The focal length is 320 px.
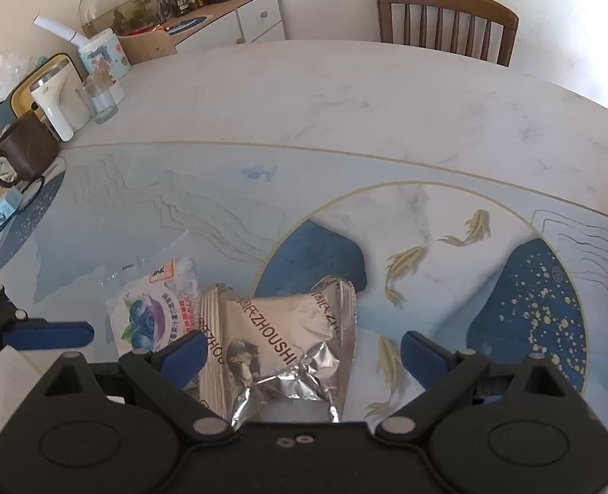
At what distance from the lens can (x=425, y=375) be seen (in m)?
0.105

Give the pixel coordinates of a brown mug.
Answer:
(23, 147)

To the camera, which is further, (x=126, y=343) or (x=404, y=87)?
(x=404, y=87)

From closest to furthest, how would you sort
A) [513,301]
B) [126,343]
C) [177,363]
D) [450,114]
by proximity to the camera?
[177,363] → [126,343] → [513,301] → [450,114]

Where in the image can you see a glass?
(98, 100)

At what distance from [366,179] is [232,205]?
0.116 metres

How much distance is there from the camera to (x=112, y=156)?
36.2cm

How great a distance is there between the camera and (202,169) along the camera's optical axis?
30.4cm

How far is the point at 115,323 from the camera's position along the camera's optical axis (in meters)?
0.166

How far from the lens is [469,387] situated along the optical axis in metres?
0.067

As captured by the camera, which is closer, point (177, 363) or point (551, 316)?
point (177, 363)

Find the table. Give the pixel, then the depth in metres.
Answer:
[355, 109], 0.327 metres

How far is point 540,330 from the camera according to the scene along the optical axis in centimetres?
16.8

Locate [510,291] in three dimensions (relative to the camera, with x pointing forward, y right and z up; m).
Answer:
(0.187, 0.144, -0.030)

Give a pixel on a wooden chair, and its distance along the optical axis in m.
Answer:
(445,23), 0.774 m

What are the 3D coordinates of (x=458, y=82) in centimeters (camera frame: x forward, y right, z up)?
(34.6, 20.4, 22.1)

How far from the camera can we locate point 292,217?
25.0cm

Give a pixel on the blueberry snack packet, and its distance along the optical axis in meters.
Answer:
(154, 310), 0.167 meters

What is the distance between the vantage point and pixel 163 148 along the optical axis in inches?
13.46

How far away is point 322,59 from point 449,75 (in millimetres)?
185

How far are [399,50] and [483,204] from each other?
0.329 m

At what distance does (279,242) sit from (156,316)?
0.107 m

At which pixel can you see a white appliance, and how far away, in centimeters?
(53,104), 36.1 centimeters
